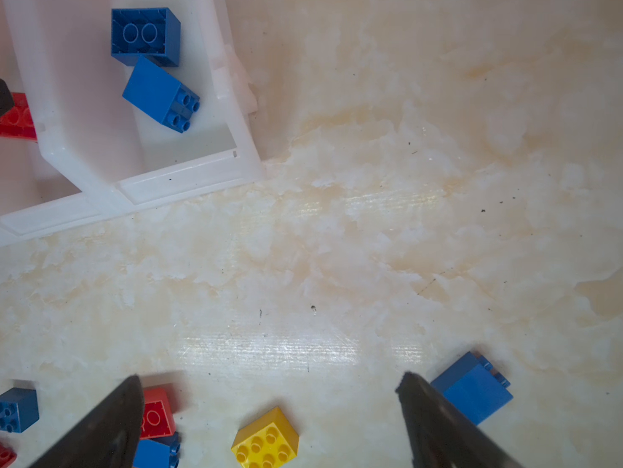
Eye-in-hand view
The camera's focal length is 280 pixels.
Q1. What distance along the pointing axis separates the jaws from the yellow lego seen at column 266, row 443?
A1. 7.3 cm

